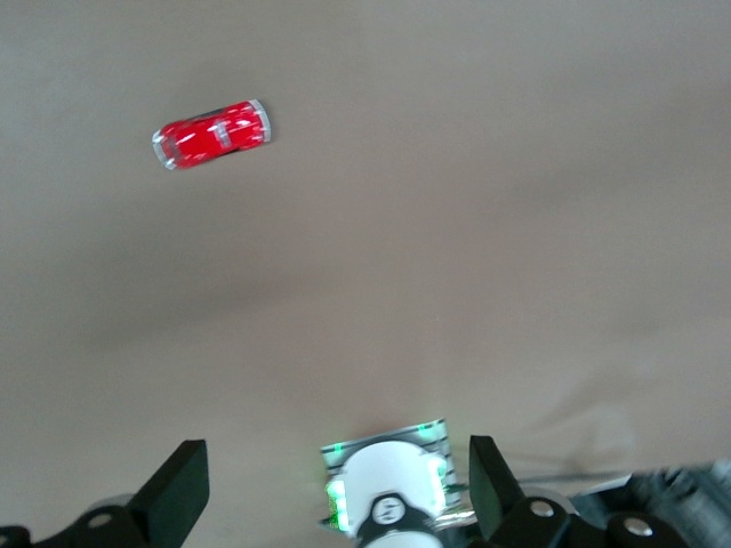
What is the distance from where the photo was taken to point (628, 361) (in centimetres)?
67.1

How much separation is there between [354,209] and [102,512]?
0.442m

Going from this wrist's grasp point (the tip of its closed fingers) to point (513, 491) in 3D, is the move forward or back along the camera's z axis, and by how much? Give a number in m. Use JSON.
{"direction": "back", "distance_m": 0.050}

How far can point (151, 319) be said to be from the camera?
1.816 ft

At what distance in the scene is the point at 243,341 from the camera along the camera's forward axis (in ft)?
1.909

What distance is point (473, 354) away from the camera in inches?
24.87

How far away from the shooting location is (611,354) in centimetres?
66.1

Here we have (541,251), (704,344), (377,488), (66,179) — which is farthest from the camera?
(704,344)

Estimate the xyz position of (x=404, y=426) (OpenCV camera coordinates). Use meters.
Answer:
(0.055, 0.226, 0.677)

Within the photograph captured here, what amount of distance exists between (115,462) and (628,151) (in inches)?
32.06

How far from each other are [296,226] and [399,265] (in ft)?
0.447

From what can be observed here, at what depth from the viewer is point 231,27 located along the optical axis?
0.432 m

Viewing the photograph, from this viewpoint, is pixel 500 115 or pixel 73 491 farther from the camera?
pixel 73 491

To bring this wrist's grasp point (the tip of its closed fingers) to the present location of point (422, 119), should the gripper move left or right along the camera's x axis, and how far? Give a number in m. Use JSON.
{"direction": "right", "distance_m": 0.069}

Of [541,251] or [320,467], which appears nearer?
[541,251]

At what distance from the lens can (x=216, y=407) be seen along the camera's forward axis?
62.1 centimetres

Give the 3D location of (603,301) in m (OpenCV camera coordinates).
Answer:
(0.329, 0.032, 0.618)

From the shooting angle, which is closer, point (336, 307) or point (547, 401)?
point (336, 307)

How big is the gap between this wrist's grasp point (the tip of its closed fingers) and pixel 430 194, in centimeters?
40.4

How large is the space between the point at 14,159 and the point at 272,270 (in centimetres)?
29.0

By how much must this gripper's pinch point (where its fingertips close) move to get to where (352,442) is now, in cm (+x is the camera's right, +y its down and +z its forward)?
(-1.5, 18.9, 51.5)

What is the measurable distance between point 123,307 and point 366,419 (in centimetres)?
36.6

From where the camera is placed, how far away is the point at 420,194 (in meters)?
0.524

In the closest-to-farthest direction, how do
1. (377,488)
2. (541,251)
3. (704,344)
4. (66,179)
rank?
(66,179) → (541,251) → (377,488) → (704,344)

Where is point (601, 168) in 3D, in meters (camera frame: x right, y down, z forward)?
(0.282, -0.134, 0.534)

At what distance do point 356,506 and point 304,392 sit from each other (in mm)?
178

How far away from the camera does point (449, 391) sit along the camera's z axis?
2.153ft
